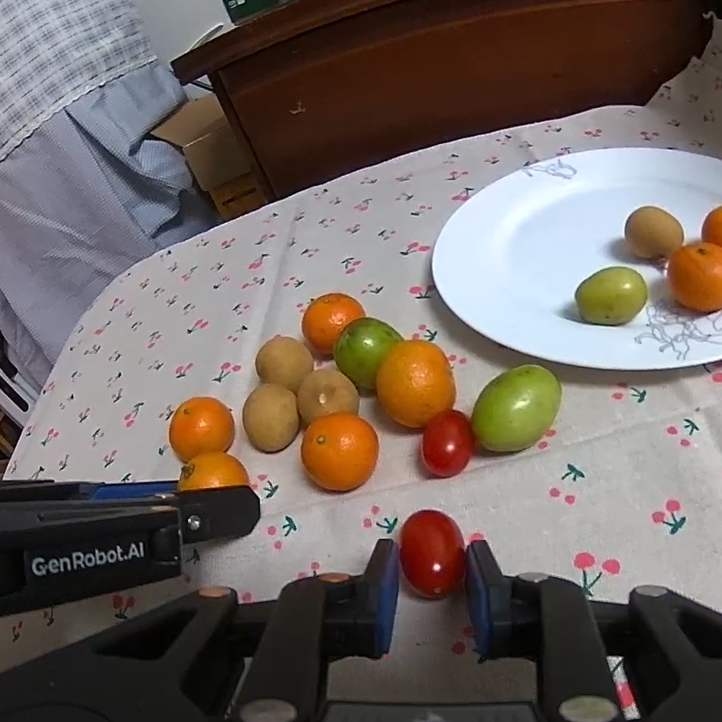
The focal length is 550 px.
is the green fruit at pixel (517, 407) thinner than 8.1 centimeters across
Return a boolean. True
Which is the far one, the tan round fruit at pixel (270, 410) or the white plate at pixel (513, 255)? white plate
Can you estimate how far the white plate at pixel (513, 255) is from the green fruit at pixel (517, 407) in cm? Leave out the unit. 12.3
